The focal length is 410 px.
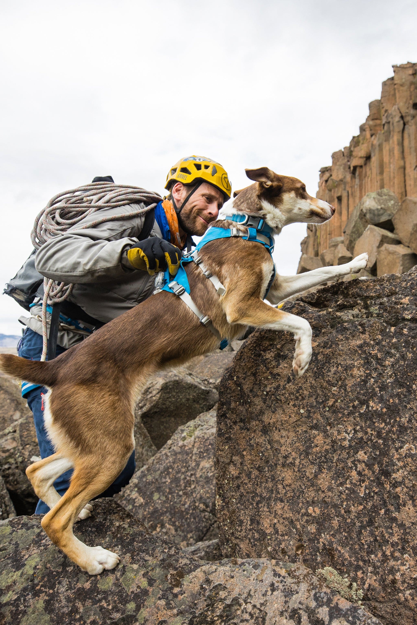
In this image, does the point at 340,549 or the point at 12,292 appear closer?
the point at 340,549

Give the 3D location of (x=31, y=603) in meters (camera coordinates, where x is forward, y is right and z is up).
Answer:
(2.51, -1.07, -1.76)

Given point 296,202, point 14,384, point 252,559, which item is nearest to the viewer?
point 252,559

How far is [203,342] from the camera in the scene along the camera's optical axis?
11.6 ft

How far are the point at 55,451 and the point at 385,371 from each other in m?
2.57

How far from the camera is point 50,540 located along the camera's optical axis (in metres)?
2.87

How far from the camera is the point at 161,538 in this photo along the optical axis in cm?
291

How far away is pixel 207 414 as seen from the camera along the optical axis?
5.89m

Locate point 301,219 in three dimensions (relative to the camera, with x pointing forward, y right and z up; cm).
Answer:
(404, 90, 90)

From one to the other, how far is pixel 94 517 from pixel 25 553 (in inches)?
19.1

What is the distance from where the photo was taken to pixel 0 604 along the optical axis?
2.51 m

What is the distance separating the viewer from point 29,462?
20.7 ft

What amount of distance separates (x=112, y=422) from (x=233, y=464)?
1.07m

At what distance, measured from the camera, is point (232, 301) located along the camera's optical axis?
3.42 meters

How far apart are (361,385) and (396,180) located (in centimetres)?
2322

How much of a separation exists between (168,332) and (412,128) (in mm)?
24345

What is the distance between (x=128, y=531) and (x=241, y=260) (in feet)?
7.37

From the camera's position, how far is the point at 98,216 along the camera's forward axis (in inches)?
154

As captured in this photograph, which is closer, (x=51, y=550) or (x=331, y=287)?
(x=51, y=550)

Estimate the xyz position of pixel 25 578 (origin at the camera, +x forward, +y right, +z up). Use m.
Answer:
(2.62, -1.16, -1.68)

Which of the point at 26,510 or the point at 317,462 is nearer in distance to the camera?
the point at 317,462

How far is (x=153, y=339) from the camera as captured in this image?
3350mm

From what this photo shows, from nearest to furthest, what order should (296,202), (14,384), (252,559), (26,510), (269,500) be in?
(252,559) < (269,500) < (296,202) < (26,510) < (14,384)
